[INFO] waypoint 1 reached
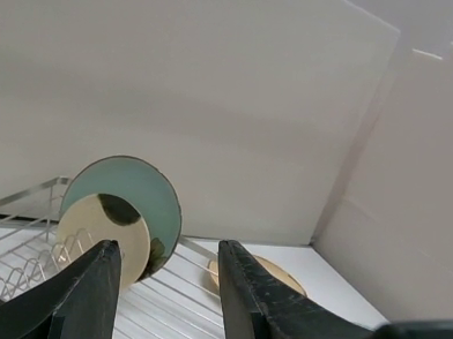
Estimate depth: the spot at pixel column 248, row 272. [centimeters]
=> Approximately 10.8 cm
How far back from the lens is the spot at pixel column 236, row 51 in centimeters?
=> Approximately 84.5 cm
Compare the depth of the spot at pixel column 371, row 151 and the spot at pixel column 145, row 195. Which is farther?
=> The spot at pixel column 371, row 151
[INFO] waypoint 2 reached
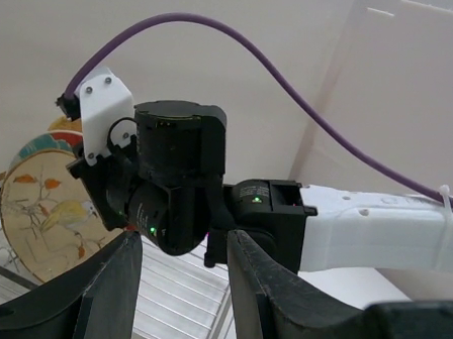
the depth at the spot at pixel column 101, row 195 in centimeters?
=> Approximately 37.0 cm
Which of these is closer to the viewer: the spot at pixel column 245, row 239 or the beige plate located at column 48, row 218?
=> The spot at pixel column 245, row 239
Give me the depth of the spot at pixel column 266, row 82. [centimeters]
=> Approximately 95.9 cm
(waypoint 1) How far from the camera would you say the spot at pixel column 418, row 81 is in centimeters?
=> Approximately 101.7 cm
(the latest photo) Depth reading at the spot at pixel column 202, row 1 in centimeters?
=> Approximately 76.8 cm
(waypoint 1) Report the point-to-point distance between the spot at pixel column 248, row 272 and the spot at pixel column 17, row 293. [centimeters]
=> Approximately 58.9 cm
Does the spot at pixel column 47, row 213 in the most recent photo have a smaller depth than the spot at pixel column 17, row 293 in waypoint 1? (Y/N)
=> Y
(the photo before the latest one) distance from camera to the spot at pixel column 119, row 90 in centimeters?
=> Approximately 76.3 cm
